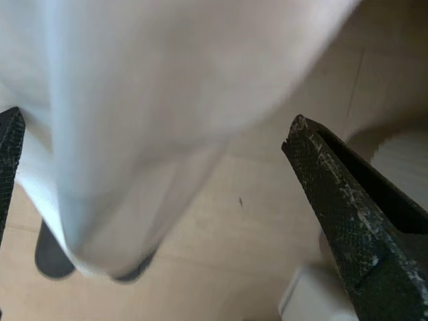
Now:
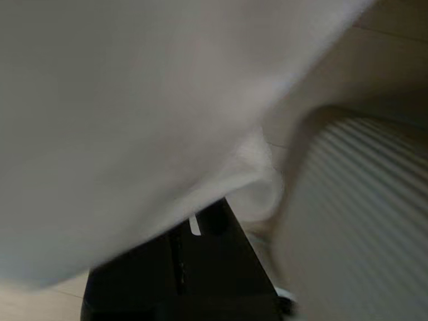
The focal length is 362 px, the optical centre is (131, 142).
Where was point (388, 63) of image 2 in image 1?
[417, 83]
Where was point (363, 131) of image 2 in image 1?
[416, 139]
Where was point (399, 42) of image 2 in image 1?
[424, 63]
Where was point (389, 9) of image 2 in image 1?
[409, 34]
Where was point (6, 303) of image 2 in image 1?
out of view
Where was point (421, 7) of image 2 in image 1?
out of view
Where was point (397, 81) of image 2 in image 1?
out of view
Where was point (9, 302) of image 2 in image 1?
out of view
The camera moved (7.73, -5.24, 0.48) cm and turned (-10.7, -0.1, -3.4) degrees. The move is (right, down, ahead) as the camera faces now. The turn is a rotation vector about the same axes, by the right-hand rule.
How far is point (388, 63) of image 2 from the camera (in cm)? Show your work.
Same point in image 1: (417, 83)
Lens distortion: small
Without the rotation = (417, 83) rotated by (10.7, 0.1, 3.4) degrees = (436, 29)
Disparity in x = 436 - 388 = 48 px
Pixels from centre = 436 - 131 = 305 px
Depth = (focal length · move right - pixels from centre · move ahead) / disparity = (362 · 7.73 - 305 · 0.48) / 48 = (2798.26 - 146.4) / 48 = 2651.86 / 48 = 55.2 cm
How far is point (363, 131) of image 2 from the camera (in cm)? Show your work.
Same point in image 1: (416, 139)
Lens distortion: small
Without the rotation = (416, 139) rotated by (10.7, 0.1, 3.4) degrees = (423, 88)
Disparity in x = 423 - 363 = 60 px
Pixels from centre = 423 - 131 = 292 px
Depth = (focal length · move right - pixels from centre · move ahead) / disparity = (362 · 7.73 - 292 · 0.48) / 60 = (2798.26 - 140.16) / 60 = 2658.1 / 60 = 44.3 cm
